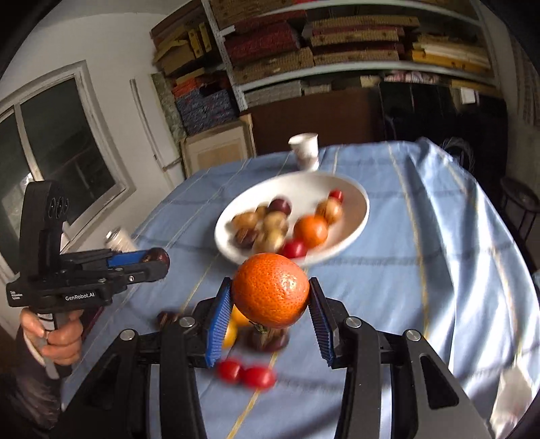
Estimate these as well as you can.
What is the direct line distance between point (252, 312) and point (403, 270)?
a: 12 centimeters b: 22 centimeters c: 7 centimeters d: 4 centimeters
b

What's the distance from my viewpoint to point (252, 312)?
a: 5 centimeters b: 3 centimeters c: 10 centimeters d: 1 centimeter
c

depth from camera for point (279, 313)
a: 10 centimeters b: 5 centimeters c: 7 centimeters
a

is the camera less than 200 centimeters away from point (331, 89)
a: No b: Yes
b

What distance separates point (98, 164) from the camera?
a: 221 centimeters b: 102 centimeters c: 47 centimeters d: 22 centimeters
b

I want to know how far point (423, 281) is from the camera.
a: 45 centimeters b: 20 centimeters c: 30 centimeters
b

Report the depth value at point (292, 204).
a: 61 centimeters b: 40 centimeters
b

